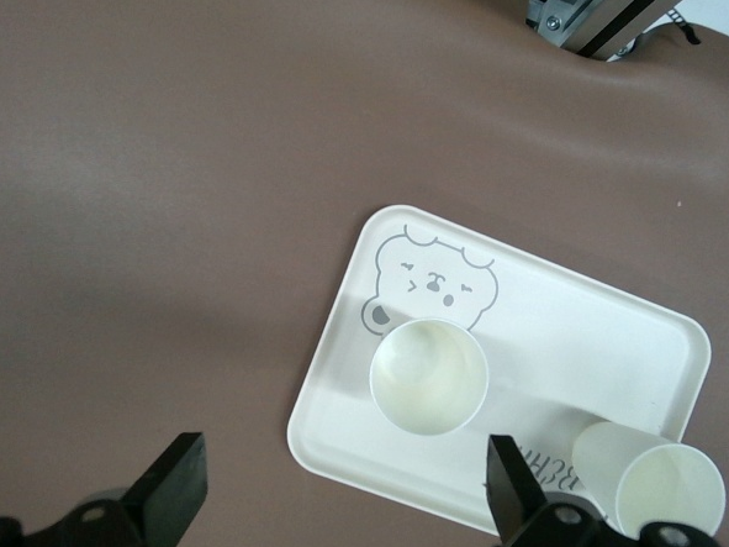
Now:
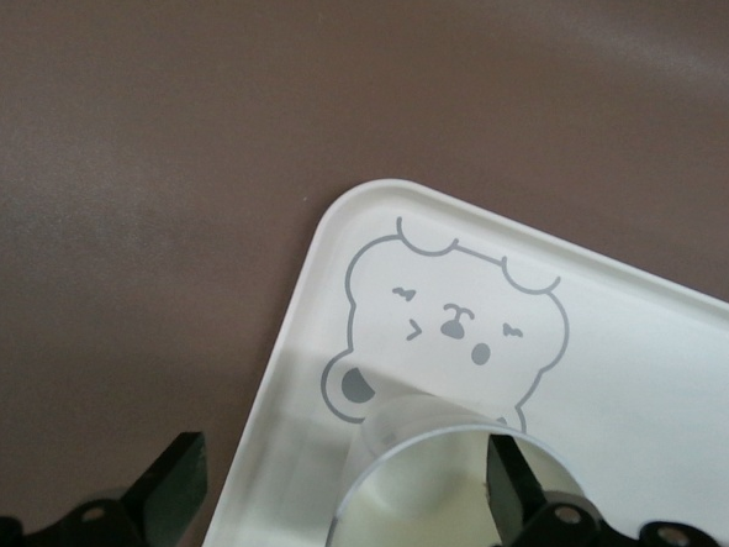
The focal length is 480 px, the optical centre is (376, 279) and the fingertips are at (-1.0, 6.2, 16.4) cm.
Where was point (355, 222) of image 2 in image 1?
[382, 227]
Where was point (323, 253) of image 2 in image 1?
[364, 243]
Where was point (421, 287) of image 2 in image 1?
[416, 263]
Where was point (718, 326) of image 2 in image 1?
[582, 289]
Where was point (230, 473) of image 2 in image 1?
[313, 359]
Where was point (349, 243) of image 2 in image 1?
[378, 238]
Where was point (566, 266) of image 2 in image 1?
[498, 253]
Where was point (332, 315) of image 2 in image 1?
[368, 276]
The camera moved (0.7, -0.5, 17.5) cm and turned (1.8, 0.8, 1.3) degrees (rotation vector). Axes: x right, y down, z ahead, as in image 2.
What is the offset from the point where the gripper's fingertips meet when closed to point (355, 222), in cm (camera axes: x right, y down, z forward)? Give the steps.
Same point in image 1: (382, 227)
Lens distortion: small
Corrected for the turn = (382, 227) rotated by (-1.8, -0.8, -1.3) degrees = (374, 242)
Disparity in y = 242 - 222 = 20 px
Pixels from centre = 242 - 279 = -37 px
Depth = (focal length · move down - pixels from centre · move ahead) / disparity = (480 · (-0.5) - (-37) · 17.5) / 20 = (-240 - (-647.5)) / 20 = 407.5 / 20 = 20.4 cm
Right of the camera = (x - centre x) · depth / focal length = (355 - 376) · 20.4 / 480 = -0.9 cm
Down from the camera = (y - centre y) · depth / focal length = (222 - 279) · 20.4 / 480 = -2.4 cm
From the fingertips = (right, down, depth) - fingertips = (-0.9, -2.4, 20.4) - (-1.0, 6.2, 16.4) = (0.1, -8.6, 4.0) cm
Between the fingers? no
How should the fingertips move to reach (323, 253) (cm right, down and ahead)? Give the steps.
Same point in image 1: (364, 243)
Lens distortion: small
Corrected for the turn = (364, 243) rotated by (-1.8, -0.8, -1.3) degrees = (357, 258)
Disparity in x = 357 - 323 = 34 px
Pixels from centre = 357 - 376 = -19 px
Depth = (focal length · move right - pixels from centre · move ahead) / disparity = (480 · 0.7 - (-19) · 17.5) / 34 = (336 - (-332.5)) / 34 = 668.5 / 34 = 19.7 cm
Right of the camera = (x - centre x) · depth / focal length = (323 - 376) · 19.7 / 480 = -2.2 cm
Down from the camera = (y - centre y) · depth / focal length = (253 - 279) · 19.7 / 480 = -1.1 cm
From the fingertips = (right, down, depth) - fingertips = (-2.2, -1.1, 19.7) - (-1.0, 6.2, 16.4) = (-1.2, -7.3, 3.3) cm
Between the fingers? no
